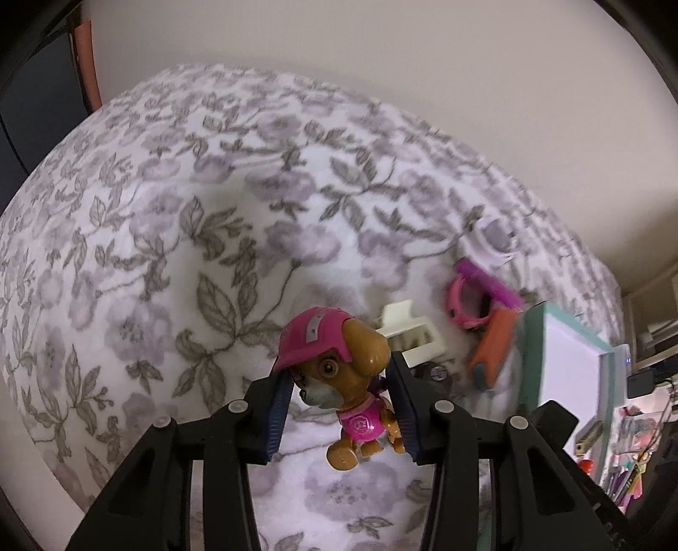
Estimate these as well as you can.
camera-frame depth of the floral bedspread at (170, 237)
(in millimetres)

Looks like 200 mm.

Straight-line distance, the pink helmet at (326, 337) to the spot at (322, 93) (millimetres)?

My estimate is 439 mm.

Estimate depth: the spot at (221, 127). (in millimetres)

274 mm or so.

